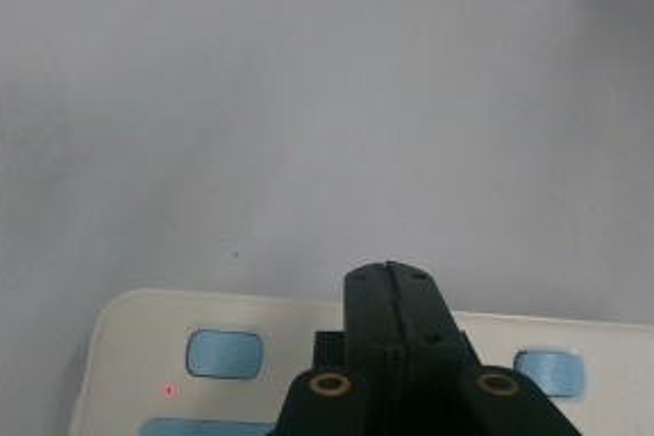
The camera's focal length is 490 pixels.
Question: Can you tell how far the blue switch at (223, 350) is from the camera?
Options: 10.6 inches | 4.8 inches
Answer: 4.8 inches

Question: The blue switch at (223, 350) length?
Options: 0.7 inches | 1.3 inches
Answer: 0.7 inches

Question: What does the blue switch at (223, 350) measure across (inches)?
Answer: 0.4 inches

